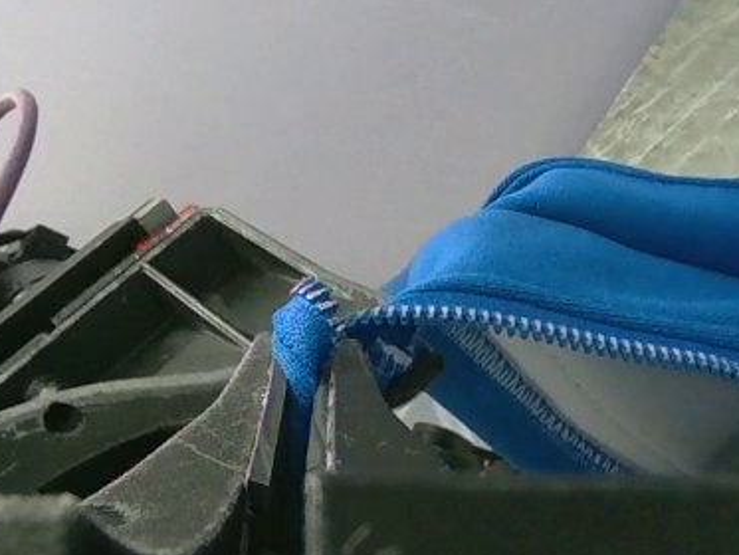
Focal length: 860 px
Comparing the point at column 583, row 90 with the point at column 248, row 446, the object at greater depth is the point at column 583, row 90.
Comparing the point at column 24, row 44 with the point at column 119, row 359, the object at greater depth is the point at column 24, row 44.
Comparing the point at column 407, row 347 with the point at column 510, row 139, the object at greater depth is the point at column 510, row 139.
